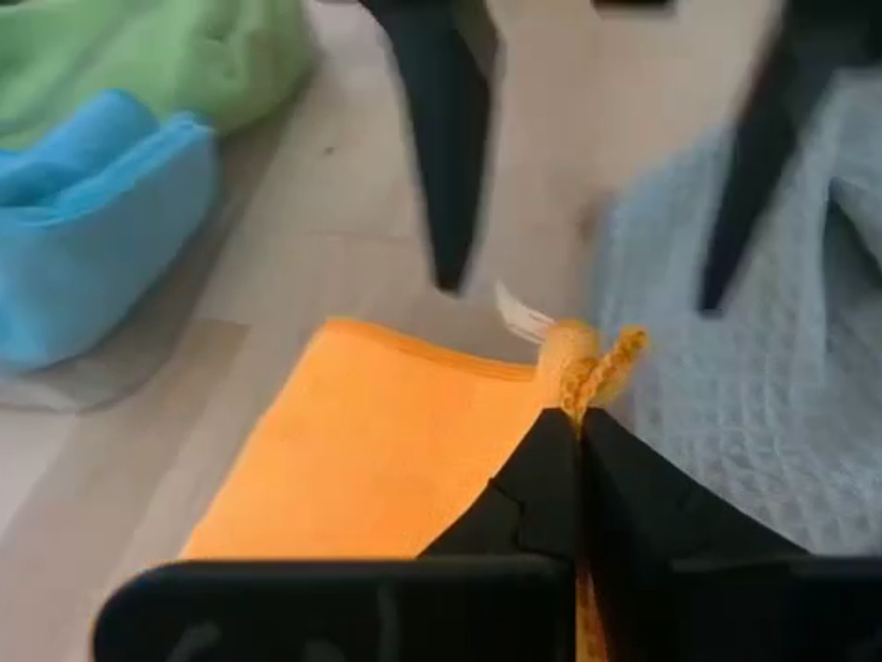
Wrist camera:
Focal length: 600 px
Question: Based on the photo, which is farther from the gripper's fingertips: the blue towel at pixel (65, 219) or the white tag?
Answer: blue towel

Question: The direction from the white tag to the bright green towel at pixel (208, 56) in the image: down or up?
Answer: up

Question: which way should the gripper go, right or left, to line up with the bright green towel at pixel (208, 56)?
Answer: left

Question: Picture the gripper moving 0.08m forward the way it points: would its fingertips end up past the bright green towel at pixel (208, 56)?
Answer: No

